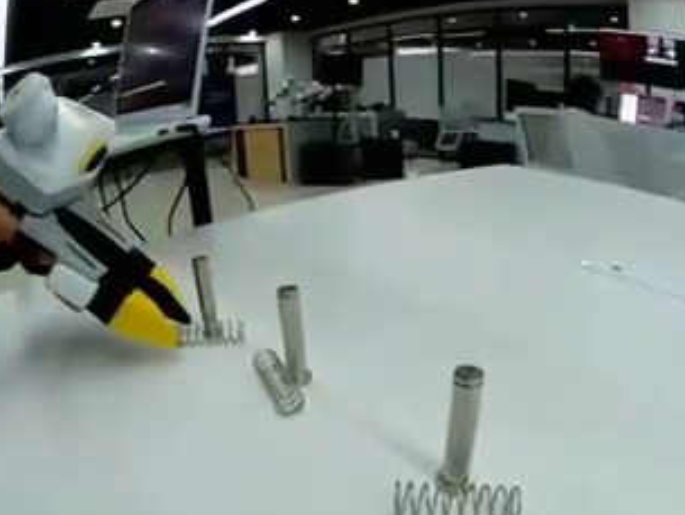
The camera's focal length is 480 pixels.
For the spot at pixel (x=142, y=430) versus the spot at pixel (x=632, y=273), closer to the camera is the spot at pixel (x=142, y=430).
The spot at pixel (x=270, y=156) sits 5.10 metres from the camera.
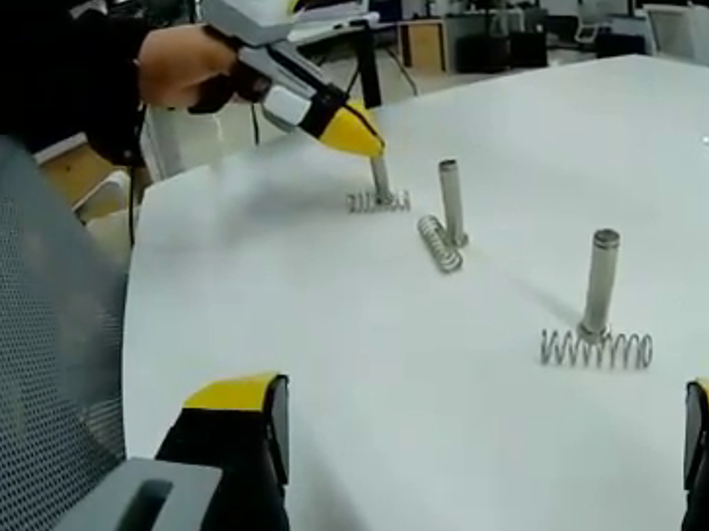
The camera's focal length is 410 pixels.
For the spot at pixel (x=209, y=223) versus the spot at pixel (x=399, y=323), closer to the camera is the spot at pixel (x=399, y=323).
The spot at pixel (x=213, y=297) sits 0.28 metres from the camera.
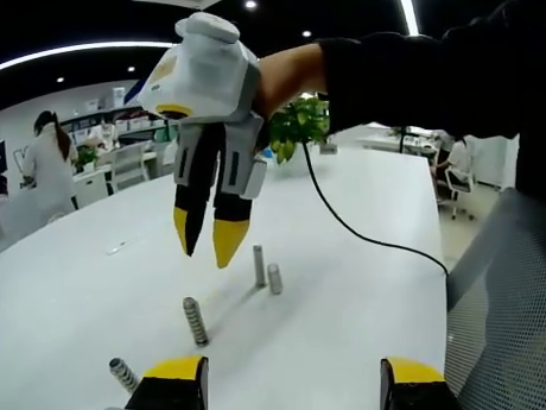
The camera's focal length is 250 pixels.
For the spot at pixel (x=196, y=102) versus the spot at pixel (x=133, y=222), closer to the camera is the spot at pixel (x=196, y=102).
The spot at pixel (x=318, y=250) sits 0.40 metres from the camera.
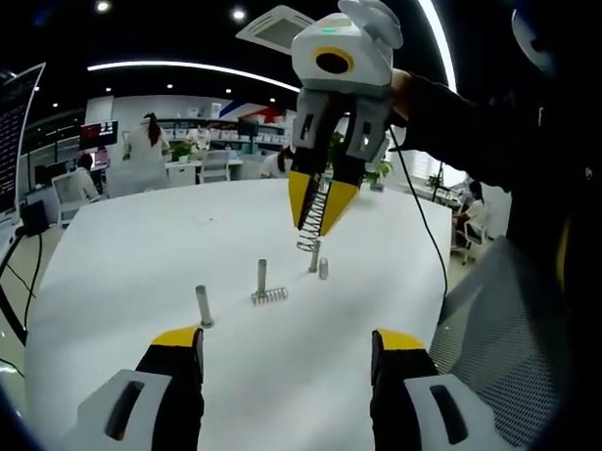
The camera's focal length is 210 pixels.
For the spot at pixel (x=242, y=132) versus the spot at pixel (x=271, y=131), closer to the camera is the spot at pixel (x=242, y=132).
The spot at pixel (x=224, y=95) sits 4.68 metres from the camera.
